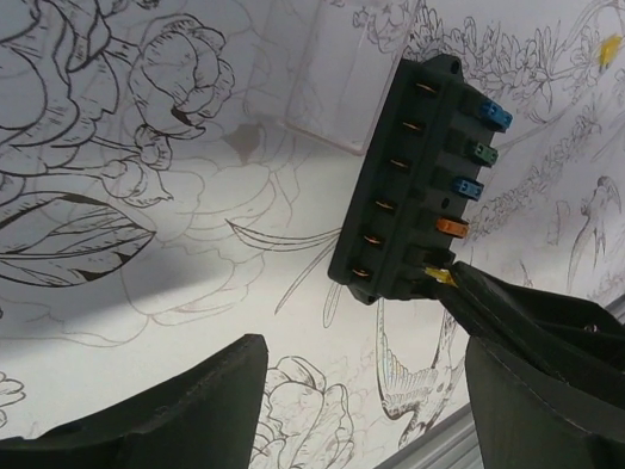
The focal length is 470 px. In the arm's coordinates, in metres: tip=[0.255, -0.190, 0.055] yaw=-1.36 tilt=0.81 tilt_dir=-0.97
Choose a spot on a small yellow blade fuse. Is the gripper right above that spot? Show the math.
Small yellow blade fuse: at (610, 48)
Spot straight below the gripper: (261, 281)
Offset right in the picture ~ 0.274 m
Offset up in the picture ~ 0.058 m
Picture right, in the arm's axes = (cos(yaw), sin(yaw)) = (cos(-1.36), sin(-1.36)) = (0.209, -0.978)
Picture up, in the arm's axes = (-sin(yaw), cos(yaw)) = (0.978, 0.209)
Move = offset right * picture right + offset up * picture up = 0.274 * (0.209, -0.978) + 0.058 * (0.978, 0.209) = (0.114, -0.256) m
Target = tip + move = (0.255, -0.190) + (0.114, -0.256) = (0.369, -0.446) m
Distance to move = sqrt(0.114**2 + (-0.256)**2) = 0.280 m
Lined up (within 0.02 m)? 0.280 >= 0.02, so no
